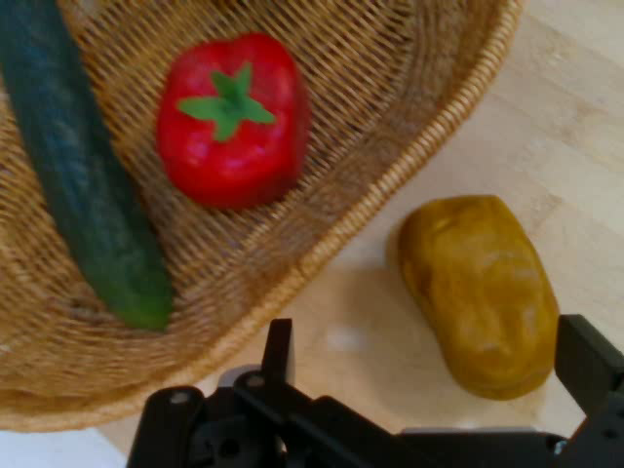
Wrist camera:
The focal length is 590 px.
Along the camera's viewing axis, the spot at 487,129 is 30.5 centimetres out.
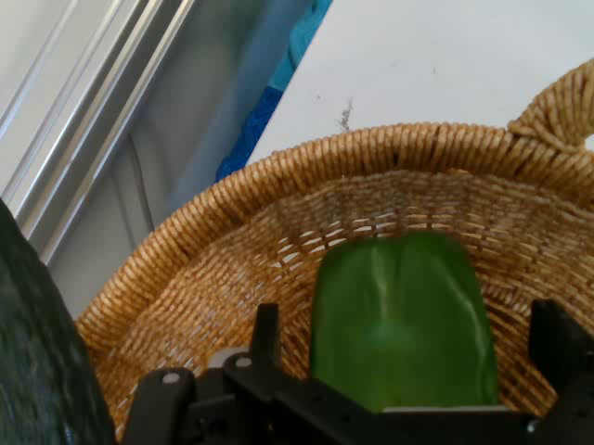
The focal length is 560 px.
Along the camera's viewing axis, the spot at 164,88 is 52.7 centimetres out.
